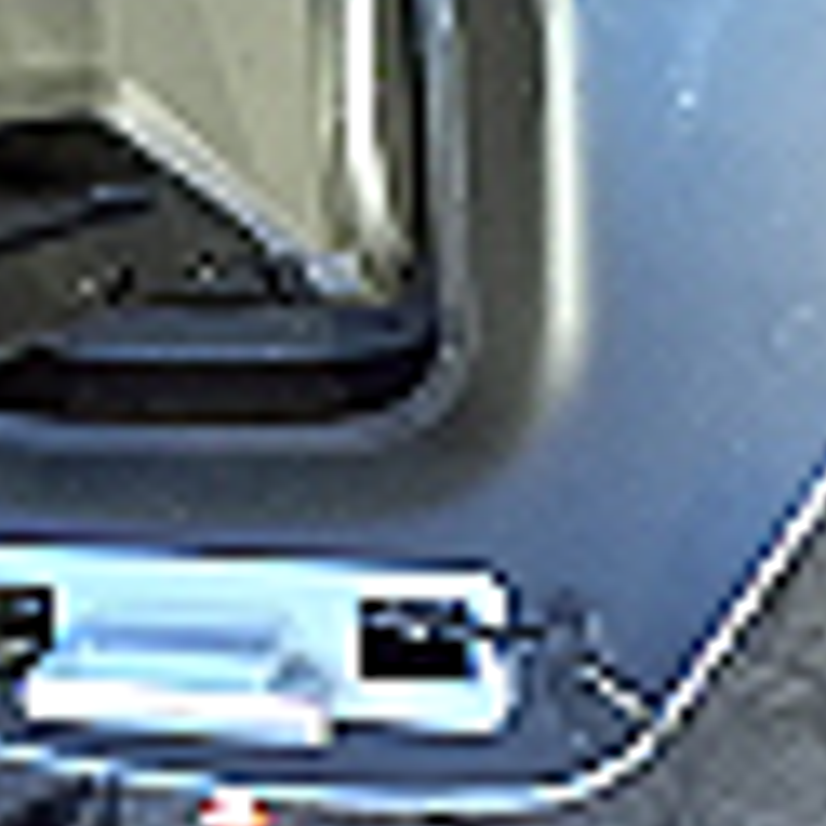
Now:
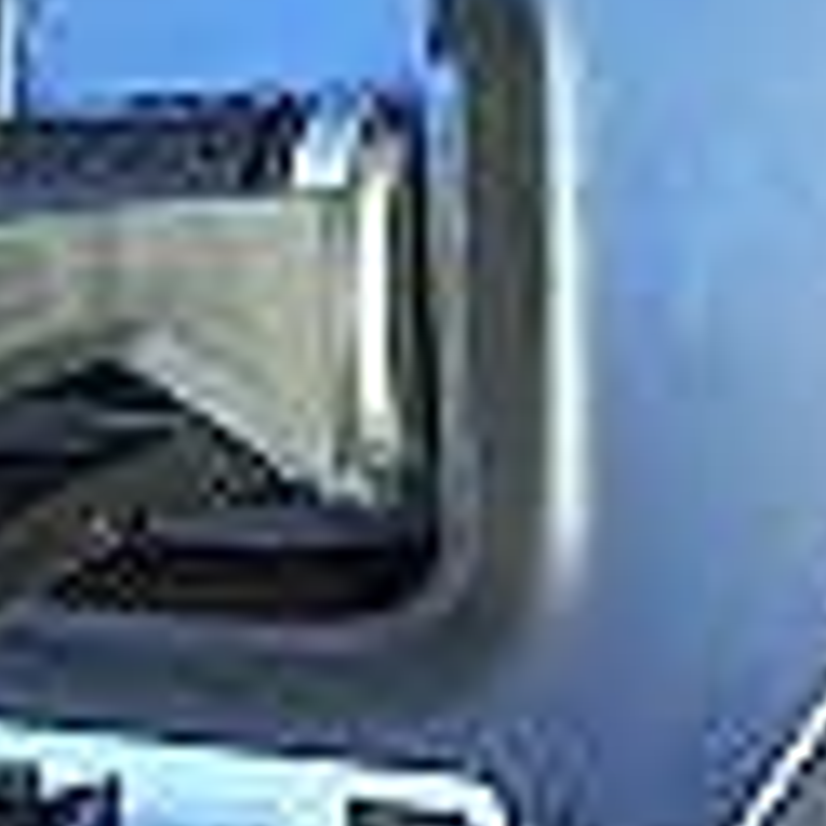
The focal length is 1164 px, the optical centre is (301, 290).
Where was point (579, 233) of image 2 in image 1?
[576, 20]
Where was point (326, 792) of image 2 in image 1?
[337, 594]
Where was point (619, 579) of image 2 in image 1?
[619, 371]
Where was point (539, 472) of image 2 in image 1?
[537, 267]
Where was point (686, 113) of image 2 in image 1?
out of view
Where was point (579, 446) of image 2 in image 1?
[577, 238]
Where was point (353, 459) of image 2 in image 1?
[347, 248]
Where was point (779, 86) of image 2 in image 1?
out of view
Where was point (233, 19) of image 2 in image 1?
out of view
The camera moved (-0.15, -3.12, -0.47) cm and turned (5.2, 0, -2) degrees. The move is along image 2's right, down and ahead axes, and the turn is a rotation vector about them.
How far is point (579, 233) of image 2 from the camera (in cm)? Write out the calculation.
Match in image 1: (576, 20)
Lens distortion: small
Without the rotation = (576, 20) rotated by (-5.2, 0, 2) degrees = (579, 139)
Disparity in y = 139 - 233 = -94 px
Pixels from centre = 139 - 290 = -151 px
Depth = (focal length × move down - pixels from centre × move ahead) / disparity = (1164 × (-3.12) - (-151) × (-0.47)) / (-94) = (-3631.68 - 70.97) / (-94) = -3702.65 / (-94) = 39.4 cm
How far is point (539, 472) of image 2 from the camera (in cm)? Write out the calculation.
Match in image 1: (537, 267)
Lens distortion: small
Without the rotation = (537, 267) rotated by (-5.2, 0, 2) degrees = (536, 381)
Disparity in y = 381 - 472 = -91 px
Pixels from centre = 381 - 290 = 91 px
Depth = (focal length × move down - pixels from centre × move ahead) / disparity = (1164 × (-3.12) - 91 × (-0.47)) / (-91) = (-3631.68 - (-42.77)) / (-91) = -3588.91 / (-91) = 39.4 cm
